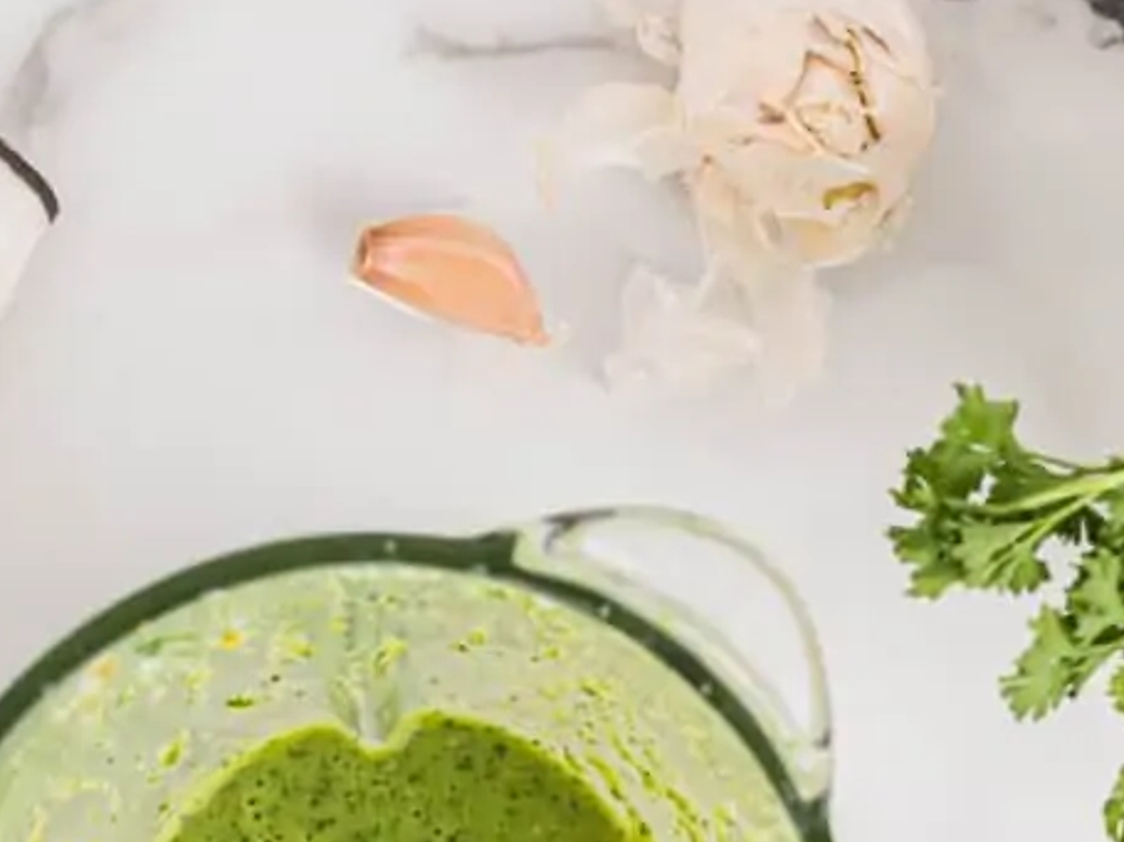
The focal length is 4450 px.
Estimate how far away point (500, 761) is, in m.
0.711
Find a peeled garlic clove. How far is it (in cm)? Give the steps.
Position in the image: (453, 275)
Edges: (359, 238), (547, 327)
Size in pixels = √((547 − 359)² + (327 − 238)²) = 208 px
True size ≈ 3.3 cm
Depth = focal length × true size ÷ size in pixels = 4450 × 3.3 ÷ 208 = 70.6 cm
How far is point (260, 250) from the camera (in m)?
0.723
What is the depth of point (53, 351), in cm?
72.4
